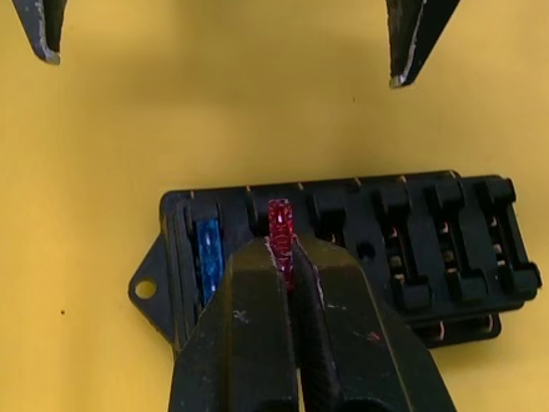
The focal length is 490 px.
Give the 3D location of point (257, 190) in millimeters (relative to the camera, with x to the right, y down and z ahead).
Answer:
(-4, -4, 125)

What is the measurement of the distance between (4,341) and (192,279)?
48mm

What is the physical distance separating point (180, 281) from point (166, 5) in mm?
92

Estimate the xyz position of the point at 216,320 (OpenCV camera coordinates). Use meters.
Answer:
(-0.008, 0.016, 0.070)

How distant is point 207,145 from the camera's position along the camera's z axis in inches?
5.63

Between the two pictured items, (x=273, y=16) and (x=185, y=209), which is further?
(x=273, y=16)

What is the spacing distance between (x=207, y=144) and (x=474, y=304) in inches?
3.26

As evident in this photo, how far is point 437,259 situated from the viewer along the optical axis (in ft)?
0.42

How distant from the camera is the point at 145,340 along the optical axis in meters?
0.12

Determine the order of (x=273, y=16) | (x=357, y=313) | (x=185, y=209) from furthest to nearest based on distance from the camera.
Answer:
(x=273, y=16) > (x=185, y=209) > (x=357, y=313)

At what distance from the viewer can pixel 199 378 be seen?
0.06 metres

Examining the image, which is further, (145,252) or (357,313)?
(145,252)

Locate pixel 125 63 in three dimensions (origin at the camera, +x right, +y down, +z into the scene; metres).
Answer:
(-0.045, -0.042, 0.144)

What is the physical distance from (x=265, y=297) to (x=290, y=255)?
2.0 centimetres

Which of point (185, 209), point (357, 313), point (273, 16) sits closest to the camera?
point (357, 313)

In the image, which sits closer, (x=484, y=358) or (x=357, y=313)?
(x=357, y=313)

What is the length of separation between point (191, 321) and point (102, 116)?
6.5 centimetres

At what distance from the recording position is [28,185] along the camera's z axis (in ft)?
0.41

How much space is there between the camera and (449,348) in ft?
0.48

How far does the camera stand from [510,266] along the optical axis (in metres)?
0.13

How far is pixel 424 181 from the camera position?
0.445 feet

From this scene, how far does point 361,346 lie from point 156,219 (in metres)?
0.08

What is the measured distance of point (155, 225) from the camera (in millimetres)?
131
